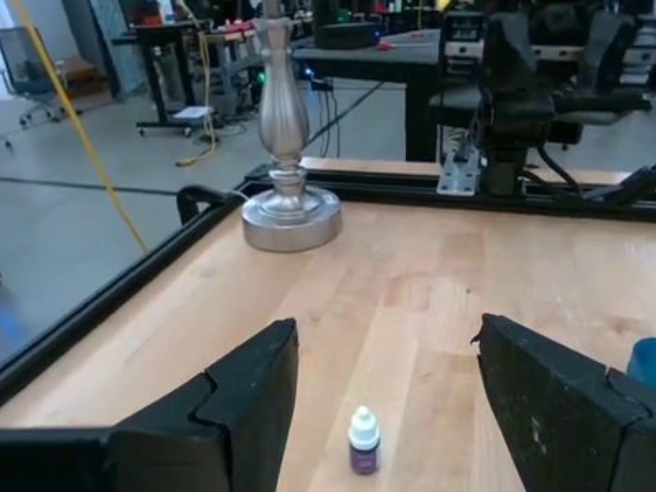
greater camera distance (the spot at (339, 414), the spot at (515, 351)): the spot at (339, 414)
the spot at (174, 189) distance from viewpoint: 3184 mm
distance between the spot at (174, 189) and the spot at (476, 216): 2928 mm
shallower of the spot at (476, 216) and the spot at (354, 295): the spot at (354, 295)
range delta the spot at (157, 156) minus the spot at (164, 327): 3498 mm
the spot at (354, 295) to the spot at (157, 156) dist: 3883 mm
